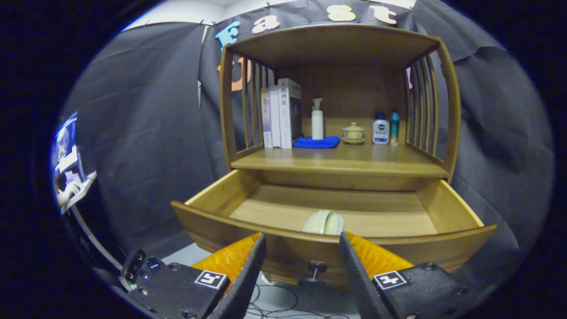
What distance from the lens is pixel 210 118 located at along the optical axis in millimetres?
1139

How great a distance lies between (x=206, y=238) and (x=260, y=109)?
0.476 metres

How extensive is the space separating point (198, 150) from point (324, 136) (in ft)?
3.129

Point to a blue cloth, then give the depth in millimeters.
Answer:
(316, 142), 542 millimeters

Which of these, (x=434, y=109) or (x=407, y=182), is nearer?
(x=434, y=109)

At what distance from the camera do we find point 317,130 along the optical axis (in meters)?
0.616

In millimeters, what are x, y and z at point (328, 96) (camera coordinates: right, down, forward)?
(169, -290, 614)

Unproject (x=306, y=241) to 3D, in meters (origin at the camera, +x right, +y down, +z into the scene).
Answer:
(0.020, 0.095, 0.151)

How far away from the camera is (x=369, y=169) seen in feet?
0.995

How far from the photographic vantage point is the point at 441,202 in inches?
8.70

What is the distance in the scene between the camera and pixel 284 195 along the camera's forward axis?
1.514ft

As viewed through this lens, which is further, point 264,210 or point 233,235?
point 264,210

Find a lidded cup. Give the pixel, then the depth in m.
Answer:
(353,133), 0.549 m

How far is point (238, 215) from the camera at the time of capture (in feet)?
1.236

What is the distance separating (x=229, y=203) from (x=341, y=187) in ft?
1.013

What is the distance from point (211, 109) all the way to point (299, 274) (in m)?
1.240

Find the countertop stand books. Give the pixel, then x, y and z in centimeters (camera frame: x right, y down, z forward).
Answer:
[280, 113], at (-1.2, -17.5, 53.8)

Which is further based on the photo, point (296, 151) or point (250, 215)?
point (296, 151)

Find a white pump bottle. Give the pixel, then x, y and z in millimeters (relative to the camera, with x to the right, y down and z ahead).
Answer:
(317, 119), at (123, -173, 608)

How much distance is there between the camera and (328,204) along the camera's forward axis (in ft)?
1.297

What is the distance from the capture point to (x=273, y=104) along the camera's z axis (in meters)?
0.537
